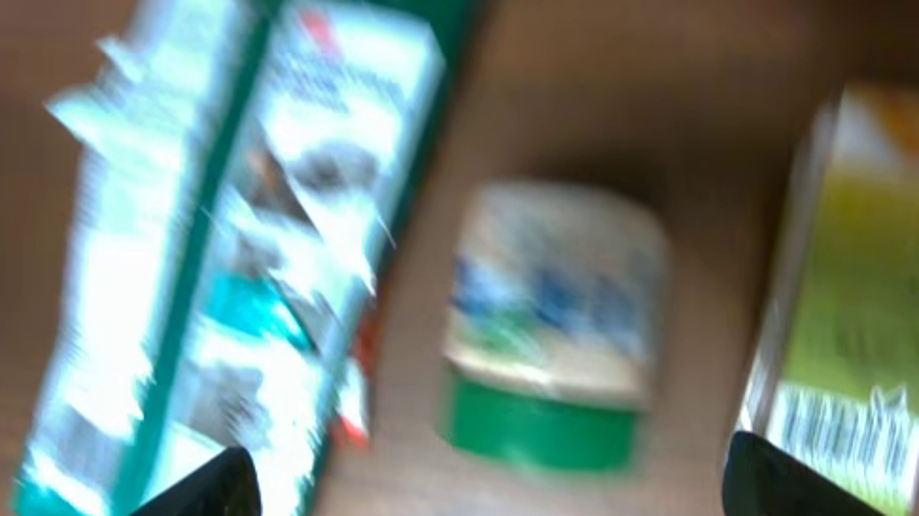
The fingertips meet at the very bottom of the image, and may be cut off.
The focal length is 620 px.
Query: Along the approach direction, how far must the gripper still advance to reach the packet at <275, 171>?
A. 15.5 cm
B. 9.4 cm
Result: A
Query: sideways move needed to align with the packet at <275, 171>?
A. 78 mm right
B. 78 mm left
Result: B
